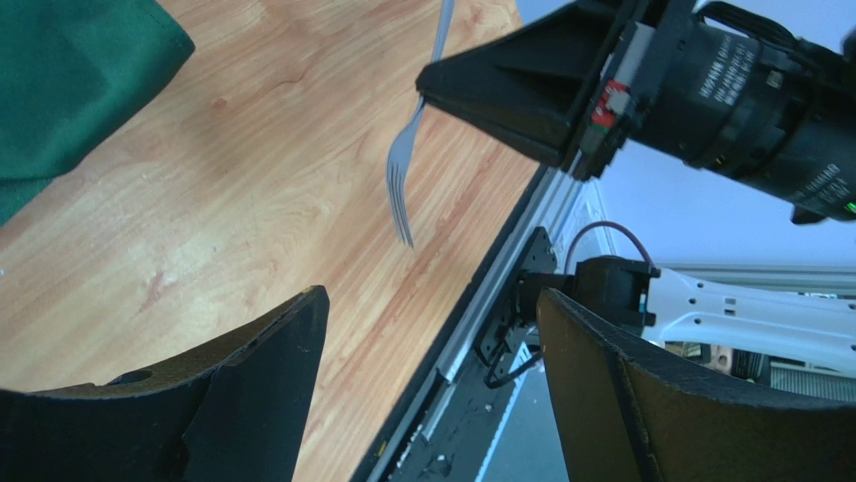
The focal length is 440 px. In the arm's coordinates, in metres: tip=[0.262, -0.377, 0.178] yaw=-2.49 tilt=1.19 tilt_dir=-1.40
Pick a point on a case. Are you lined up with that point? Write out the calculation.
Case: at (71, 81)
Spot straight below the gripper: (221, 291)
Error right in the image ≈ -0.082 m
Error up in the image ≈ 0.092 m
Image right, in the arm's axes = (cos(yaw), sin(yaw)) = (cos(-2.49), sin(-2.49)) = (-0.795, -0.606)
Image up, in the arm's axes = (-sin(yaw), cos(yaw)) = (0.606, -0.795)
Move = error right · image right + error up · image up = -0.082 · (-0.795, -0.606) + 0.092 · (0.606, -0.795) = (0.121, -0.023) m
New position = tip + move = (0.262, -0.377) + (0.121, -0.023) = (0.383, -0.400) m
Length of the move = √(0.121² + (-0.023)²) = 0.123 m
Lined up (within 0.02 m)? 0.123 ≥ 0.02, so no
